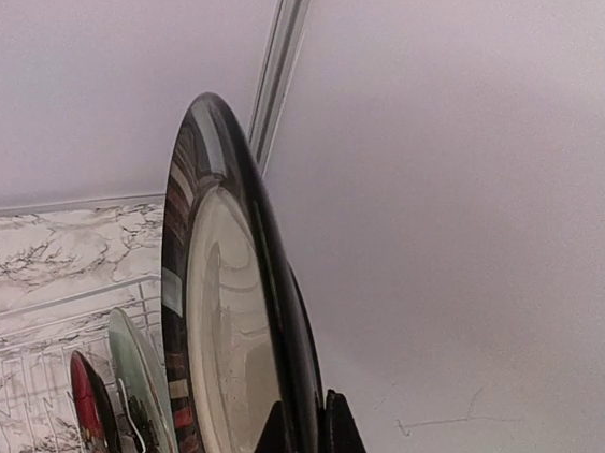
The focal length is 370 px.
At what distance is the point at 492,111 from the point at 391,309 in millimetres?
185

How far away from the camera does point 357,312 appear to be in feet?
1.191

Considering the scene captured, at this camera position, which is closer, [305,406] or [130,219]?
[305,406]

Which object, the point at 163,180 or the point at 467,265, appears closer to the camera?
the point at 467,265

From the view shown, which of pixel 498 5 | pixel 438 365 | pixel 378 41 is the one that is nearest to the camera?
pixel 498 5

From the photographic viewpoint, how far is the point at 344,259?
1.250 feet

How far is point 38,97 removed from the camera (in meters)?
0.388

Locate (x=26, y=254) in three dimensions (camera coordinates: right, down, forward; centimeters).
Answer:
(-42.5, 4.3, 45.9)

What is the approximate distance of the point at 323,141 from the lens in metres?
0.403

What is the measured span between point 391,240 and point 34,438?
1.548 feet

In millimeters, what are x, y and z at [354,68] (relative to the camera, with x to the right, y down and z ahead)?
(49, -151, 329)

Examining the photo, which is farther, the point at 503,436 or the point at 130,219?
the point at 130,219

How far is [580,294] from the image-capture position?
0.489ft

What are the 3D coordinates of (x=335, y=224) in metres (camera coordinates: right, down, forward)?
(0.035, -0.002, 0.394)

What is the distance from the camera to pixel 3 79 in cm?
34.5

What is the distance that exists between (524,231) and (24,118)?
1.900 feet

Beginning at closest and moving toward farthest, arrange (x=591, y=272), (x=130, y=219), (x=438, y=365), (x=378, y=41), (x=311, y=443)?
1. (x=311, y=443)
2. (x=591, y=272)
3. (x=438, y=365)
4. (x=378, y=41)
5. (x=130, y=219)

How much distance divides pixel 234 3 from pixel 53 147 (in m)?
0.334

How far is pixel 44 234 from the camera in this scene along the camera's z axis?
0.490 meters

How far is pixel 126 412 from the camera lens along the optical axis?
1.236ft

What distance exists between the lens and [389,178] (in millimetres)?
299

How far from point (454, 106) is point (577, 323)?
0.154m

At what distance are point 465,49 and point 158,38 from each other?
0.364 meters
